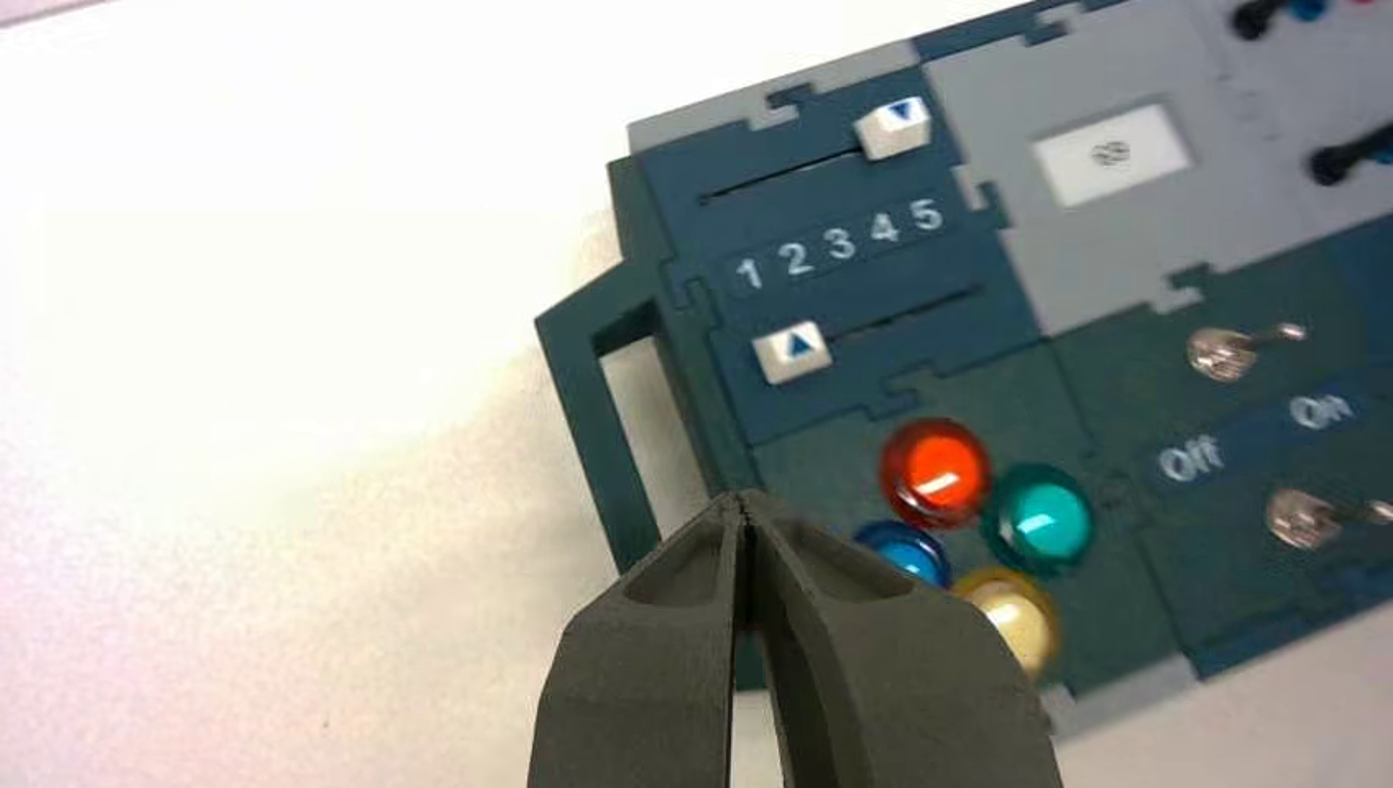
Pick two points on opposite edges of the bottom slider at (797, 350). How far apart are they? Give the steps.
Real size ≈ 1.9 cm
Endpoints: (761, 365), (824, 340)
Size in the image = √((824 - 761)² + (365 - 340)²) = 68 px
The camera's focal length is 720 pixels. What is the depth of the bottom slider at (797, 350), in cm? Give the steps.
Depth = focal length · real size / size in the image = 720 · 1.9 / 68 = 20.1 cm
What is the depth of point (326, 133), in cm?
31.3
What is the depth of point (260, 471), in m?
0.287
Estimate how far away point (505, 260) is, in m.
0.306
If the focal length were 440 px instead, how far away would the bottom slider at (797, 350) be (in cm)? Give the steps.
Depth = focal length · real size / size in the image = 440 · 1.9 / 68 = 12.3 cm
